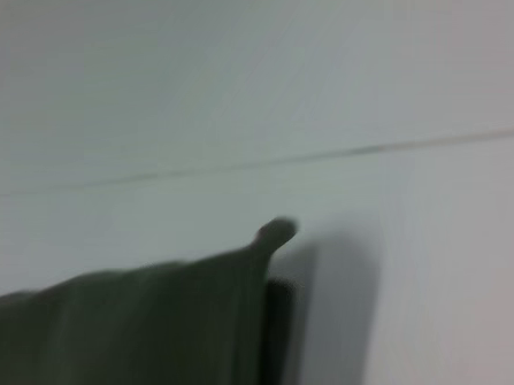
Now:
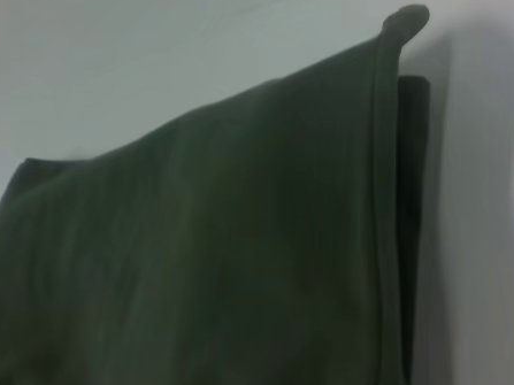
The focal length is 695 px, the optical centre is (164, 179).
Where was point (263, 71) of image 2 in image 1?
[154, 240]
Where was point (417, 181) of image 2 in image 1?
[277, 382]
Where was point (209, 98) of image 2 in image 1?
[101, 256]
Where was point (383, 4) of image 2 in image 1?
[265, 198]
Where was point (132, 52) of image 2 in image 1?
[34, 192]
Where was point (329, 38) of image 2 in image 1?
[215, 221]
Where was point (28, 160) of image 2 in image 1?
out of view
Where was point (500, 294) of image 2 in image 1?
out of view
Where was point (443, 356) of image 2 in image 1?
out of view
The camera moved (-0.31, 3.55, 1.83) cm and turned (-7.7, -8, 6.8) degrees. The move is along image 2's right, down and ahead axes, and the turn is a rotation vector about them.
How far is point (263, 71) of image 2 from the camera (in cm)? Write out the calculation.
In image 1: (154, 240)
Lens distortion: small
Corrected for the turn = (154, 240) rotated by (7.7, 8, -6.8) degrees = (253, 142)
Shift in y = 142 - 71 = 71 px
Pixels from centre = 142 - 179 = -37 px
Depth = (focal length · move down - pixels from centre · move ahead) / shift = (695 · 3.55 - (-37) · 1.83) / 71 = (2467.25 - (-67.71)) / 71 = 2534.96 / 71 = 35.7 cm
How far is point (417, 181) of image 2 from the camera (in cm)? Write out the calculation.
In image 1: (277, 382)
Lens distortion: small
Corrected for the turn = (277, 382) rotated by (7.7, 8, -6.8) degrees = (393, 269)
Shift in y = 269 - 181 = 88 px
Pixels from centre = 269 - 179 = 90 px
Depth = (focal length · move down - pixels from centre · move ahead) / shift = (695 · 3.55 - 90 · 1.83) / 88 = (2467.25 - 164.7) / 88 = 2302.55 / 88 = 26.2 cm
